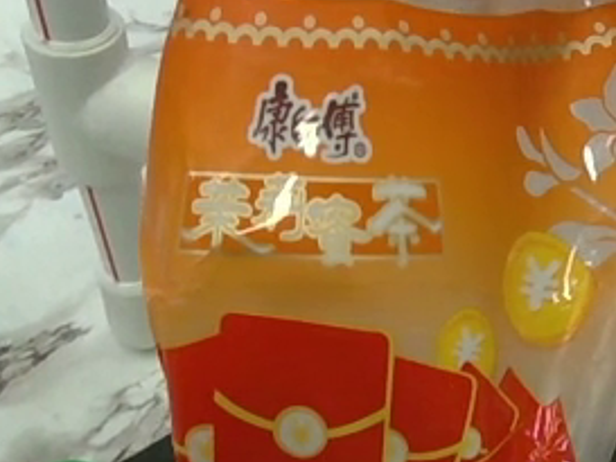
Which is more close to camera, point [84, 102] or the orange bottle at [423, 267]? Format: JSON
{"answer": "orange bottle at [423, 267]"}
What depth would a depth sensor at the camera report for point [253, 111], in centimetres? Format: JSON
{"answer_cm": 7.5}
In this picture, how far from the camera is point [249, 451], in centimetres? Format: JSON
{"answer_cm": 7.6}
checking depth order, point [463, 242] or point [80, 30] nearer the camera? Format: JSON
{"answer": "point [463, 242]"}
Between the orange bottle at [423, 267] and point [560, 267], how far is it, in centimetres? Format: JSON
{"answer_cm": 1.4}
